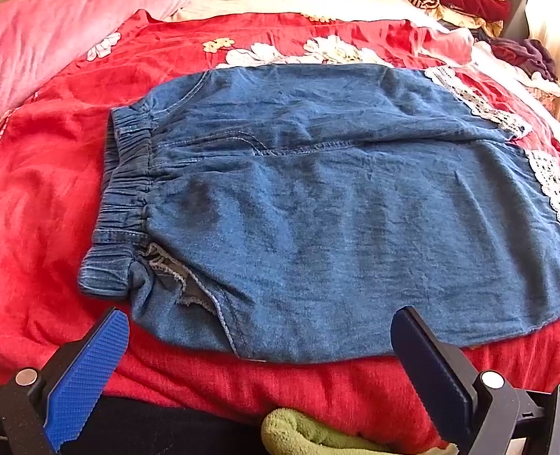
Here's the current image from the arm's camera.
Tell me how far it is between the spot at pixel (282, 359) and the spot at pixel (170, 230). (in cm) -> Best guess: 10 cm.
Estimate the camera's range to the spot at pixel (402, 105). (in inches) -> 14 in from the camera.
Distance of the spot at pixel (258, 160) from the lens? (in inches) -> The depth is 10 in.
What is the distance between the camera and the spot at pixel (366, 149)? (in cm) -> About 29 cm.
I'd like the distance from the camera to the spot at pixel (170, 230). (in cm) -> Its depth is about 19 cm.
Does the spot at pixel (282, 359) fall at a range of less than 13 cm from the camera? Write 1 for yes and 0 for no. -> 0
